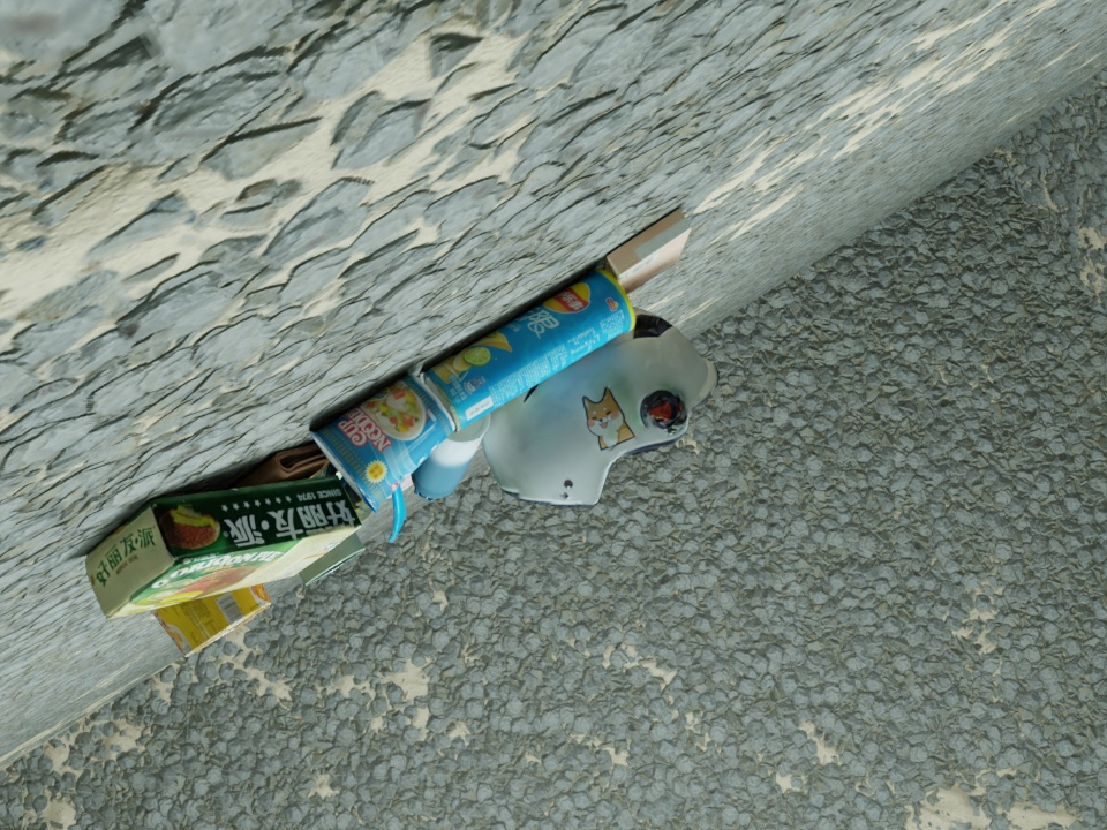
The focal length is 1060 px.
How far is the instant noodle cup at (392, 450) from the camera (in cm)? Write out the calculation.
Edges: (340, 475), (434, 397)
Physical size across the view ≈ 11.4 cm
Apparent size = √((434 - 340)² + (475 - 397)²) = 122 px
Depth = focal length × physical size / apparent size = 1060 × 11.4 / 122 = 99.0 cm
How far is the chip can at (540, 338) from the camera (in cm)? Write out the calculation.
Edges: (440, 402), (625, 292)
Physical size across the view ≈ 21.2 cm
Apparent size = √((625 - 440)² + (402 - 292)²) = 215 px
Depth = focal length × physical size / apparent size = 1060 × 21.2 / 215 = 104.5 cm
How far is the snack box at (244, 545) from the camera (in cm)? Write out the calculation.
Edges: (85, 570), (361, 503)
Physical size across the view ≈ 25.9 cm
Apparent size = √((361 - 85)² + (570 - 503)²) = 284 px
Depth = focal length × physical size / apparent size = 1060 × 25.9 / 284 = 96.7 cm
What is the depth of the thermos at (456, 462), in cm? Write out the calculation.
Edges: (489, 415), (421, 497)
Physical size across the view ≈ 11.9 cm
Apparent size = √((489 - 421)² + (497 - 415)²) = 107 px
Depth = focal length × physical size / apparent size = 1060 × 11.9 / 107 = 117.9 cm
